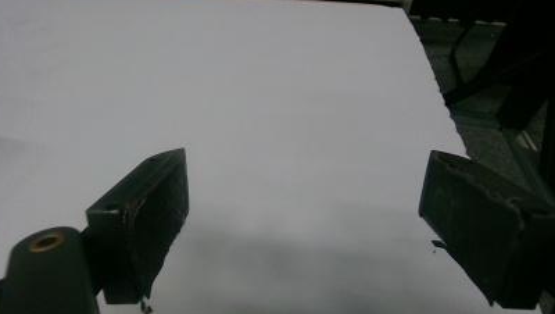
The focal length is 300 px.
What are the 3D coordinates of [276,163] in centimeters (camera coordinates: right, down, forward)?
(0.0, 0.4, 17.3)

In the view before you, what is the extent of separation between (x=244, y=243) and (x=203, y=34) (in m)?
0.233

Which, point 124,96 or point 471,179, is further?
point 124,96

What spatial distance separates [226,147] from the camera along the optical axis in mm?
181

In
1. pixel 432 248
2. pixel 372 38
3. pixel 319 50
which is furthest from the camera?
pixel 372 38

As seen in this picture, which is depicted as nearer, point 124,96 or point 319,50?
point 124,96

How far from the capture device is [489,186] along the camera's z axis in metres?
0.073

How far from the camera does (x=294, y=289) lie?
4.84 inches

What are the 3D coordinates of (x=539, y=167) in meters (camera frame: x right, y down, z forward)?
(0.829, 0.033, 0.958)

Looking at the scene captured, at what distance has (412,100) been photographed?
0.731 ft

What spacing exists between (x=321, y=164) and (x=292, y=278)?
0.225 feet

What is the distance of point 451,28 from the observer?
1.665m

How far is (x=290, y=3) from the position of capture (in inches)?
14.36

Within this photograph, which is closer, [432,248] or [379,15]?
[432,248]

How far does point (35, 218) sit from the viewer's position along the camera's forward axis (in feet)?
0.464

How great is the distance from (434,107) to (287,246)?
155 mm

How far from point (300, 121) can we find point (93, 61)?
18.7 cm

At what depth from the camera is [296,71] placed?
247 mm

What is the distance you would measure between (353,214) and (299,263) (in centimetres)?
3.8

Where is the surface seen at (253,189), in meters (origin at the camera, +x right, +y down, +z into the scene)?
(-0.013, 0.017, 0.159)

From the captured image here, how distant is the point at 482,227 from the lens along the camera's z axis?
0.073m

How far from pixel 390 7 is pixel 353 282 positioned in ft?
1.149

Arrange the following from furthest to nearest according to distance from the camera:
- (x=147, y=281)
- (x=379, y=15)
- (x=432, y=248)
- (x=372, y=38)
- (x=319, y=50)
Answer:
(x=379, y=15) > (x=372, y=38) > (x=319, y=50) > (x=432, y=248) > (x=147, y=281)
